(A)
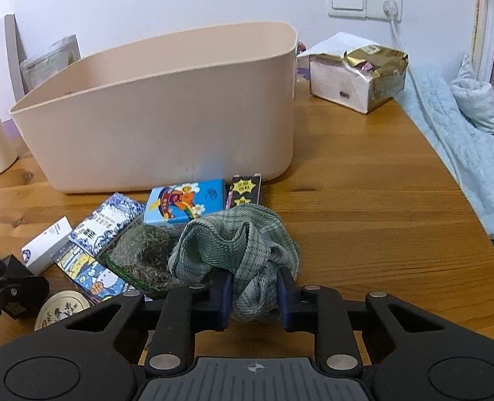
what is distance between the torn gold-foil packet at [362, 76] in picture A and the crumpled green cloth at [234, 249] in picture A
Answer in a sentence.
They're about 30.6 centimeters apart.
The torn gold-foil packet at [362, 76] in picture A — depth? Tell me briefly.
Roughly 33.4 centimeters from the viewpoint.
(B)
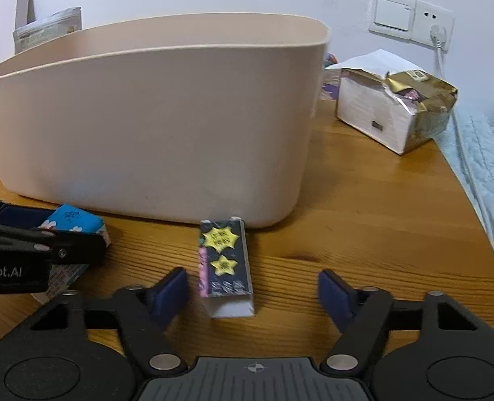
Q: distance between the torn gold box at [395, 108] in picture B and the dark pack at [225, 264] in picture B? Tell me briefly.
~23.2 centimeters
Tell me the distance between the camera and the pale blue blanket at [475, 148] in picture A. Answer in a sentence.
That's 35.2 centimeters.
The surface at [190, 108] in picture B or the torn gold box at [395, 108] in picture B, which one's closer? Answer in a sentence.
The nearer one is the surface at [190, 108] in picture B.
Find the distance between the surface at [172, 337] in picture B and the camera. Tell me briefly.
Around 13.9 centimeters.
